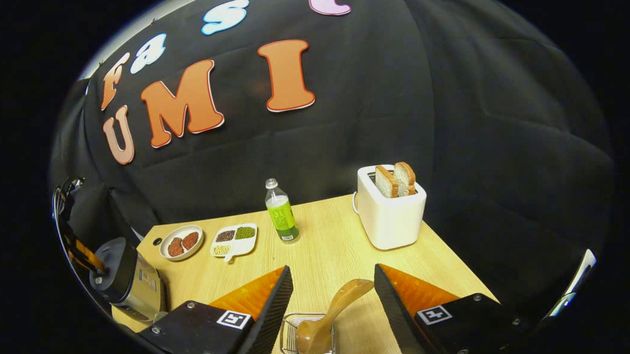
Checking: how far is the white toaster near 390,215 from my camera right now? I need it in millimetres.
Roughly 360 millimetres from the viewpoint.

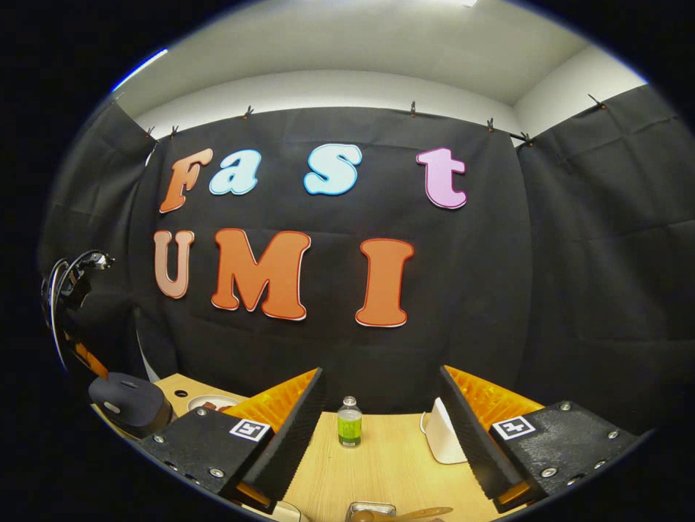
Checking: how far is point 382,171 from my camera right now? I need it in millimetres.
Roughly 754 millimetres from the viewpoint.

